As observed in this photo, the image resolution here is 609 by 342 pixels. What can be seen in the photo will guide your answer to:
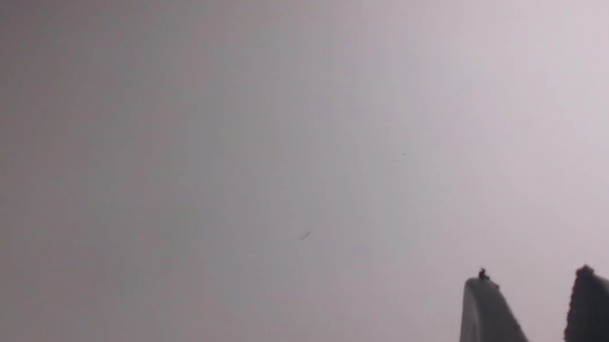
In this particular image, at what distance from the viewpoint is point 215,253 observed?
0.823 meters

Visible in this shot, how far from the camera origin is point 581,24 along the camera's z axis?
2.677 ft

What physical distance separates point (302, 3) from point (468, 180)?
0.392 meters

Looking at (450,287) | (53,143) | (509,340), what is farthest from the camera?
(53,143)

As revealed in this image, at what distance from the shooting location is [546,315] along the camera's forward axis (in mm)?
775

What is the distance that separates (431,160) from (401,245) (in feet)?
0.467

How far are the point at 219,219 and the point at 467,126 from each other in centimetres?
42.0

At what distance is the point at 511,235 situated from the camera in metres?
0.793

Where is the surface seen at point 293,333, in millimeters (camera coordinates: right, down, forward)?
(-18, 254, 801)

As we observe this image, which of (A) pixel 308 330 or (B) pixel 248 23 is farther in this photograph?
(B) pixel 248 23

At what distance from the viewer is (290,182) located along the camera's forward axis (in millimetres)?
829

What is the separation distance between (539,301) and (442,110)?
0.332 m

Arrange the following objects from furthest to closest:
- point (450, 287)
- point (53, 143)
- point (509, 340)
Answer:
point (53, 143) > point (450, 287) > point (509, 340)

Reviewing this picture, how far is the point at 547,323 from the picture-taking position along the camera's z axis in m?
0.773

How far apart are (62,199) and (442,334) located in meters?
0.633

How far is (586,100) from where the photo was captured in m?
0.803

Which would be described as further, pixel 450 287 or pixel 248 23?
pixel 248 23

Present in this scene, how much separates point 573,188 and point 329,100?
405 mm

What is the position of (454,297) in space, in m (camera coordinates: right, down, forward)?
(0.233, 0.196, 0.791)

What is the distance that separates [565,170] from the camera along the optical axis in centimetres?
79.6

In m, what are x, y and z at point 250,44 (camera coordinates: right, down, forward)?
(-0.087, -0.205, 0.858)

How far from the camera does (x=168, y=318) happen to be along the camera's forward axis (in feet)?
2.670

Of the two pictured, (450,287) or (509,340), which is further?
(450,287)
